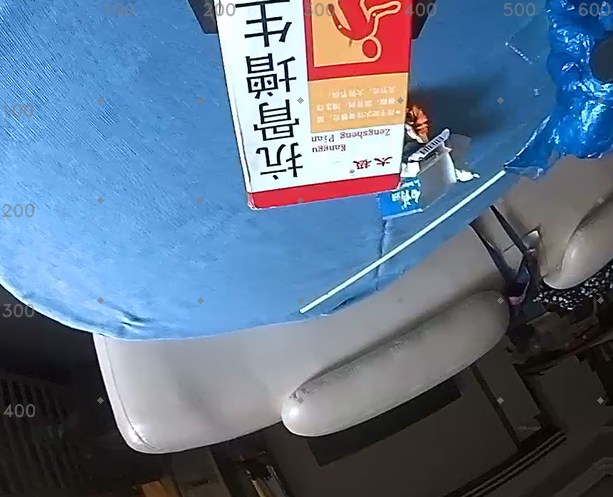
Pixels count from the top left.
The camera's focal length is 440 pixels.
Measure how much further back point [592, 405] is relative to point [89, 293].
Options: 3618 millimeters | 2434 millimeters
3618 millimeters
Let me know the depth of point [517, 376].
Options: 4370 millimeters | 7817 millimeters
4370 millimeters
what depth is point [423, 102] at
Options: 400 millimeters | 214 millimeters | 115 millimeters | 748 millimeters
400 millimeters
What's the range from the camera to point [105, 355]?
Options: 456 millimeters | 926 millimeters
926 millimeters
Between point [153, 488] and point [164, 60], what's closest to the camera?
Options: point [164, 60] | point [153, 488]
point [164, 60]
